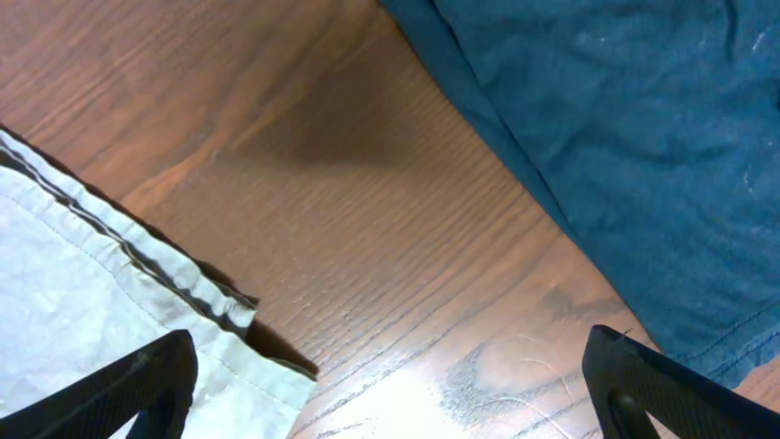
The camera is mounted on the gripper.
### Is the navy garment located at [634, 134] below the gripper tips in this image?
no

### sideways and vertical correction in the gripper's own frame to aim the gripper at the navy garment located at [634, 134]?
right 14.3 cm, up 2.0 cm

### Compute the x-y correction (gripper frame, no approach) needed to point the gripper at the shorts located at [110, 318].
left 16.6 cm, down 8.1 cm

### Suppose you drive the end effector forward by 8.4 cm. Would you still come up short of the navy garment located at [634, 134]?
yes

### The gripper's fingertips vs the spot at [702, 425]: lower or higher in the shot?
higher

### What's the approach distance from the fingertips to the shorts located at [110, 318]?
11.5 cm

